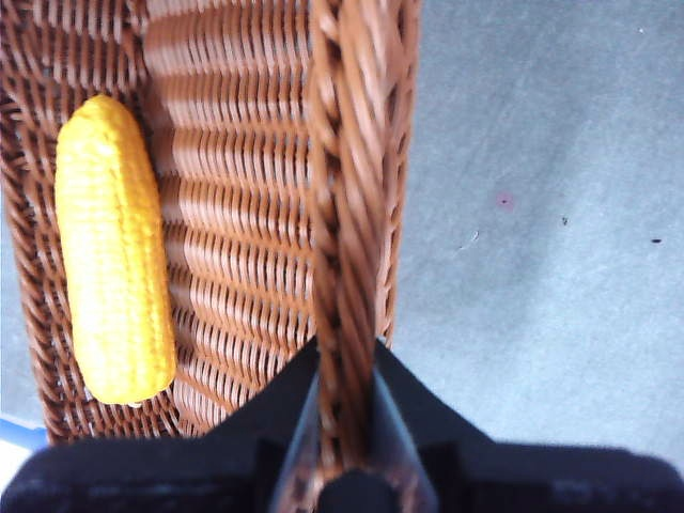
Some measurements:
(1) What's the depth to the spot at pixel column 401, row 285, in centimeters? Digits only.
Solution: 31.9
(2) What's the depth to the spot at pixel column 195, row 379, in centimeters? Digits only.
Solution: 23.5
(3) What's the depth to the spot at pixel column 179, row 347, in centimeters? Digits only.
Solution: 23.9
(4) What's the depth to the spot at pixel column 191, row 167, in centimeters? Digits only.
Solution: 21.3
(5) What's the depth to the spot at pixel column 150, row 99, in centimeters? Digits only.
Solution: 23.1
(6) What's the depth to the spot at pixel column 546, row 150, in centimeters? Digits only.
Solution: 29.3
